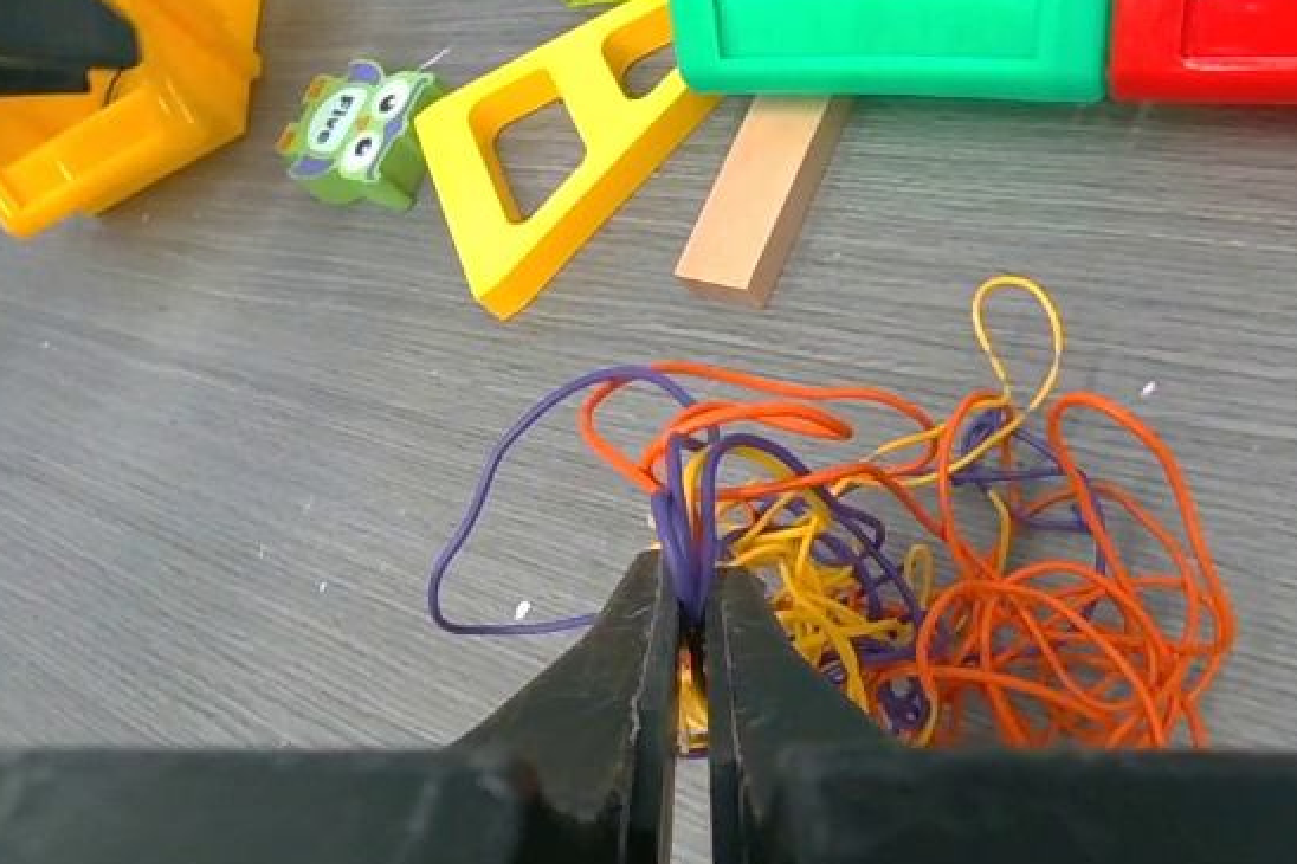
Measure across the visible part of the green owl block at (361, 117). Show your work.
Physical span ≈ 5.4 cm
Edge pixels: (340, 203), (374, 65)
Apparent span = √((374 - 340)² + (203 - 65)²) = 142 px
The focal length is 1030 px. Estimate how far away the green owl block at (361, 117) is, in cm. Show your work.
Depth = focal length · physical span / apparent span = 1030 · 5.4 / 142 = 39.2 cm
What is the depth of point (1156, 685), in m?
0.21
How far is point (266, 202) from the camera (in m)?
0.42
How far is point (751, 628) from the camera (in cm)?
11.3
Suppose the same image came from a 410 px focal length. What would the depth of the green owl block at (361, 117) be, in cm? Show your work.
Depth = focal length · physical span / apparent span = 410 · 5.4 / 142 = 15.6 cm
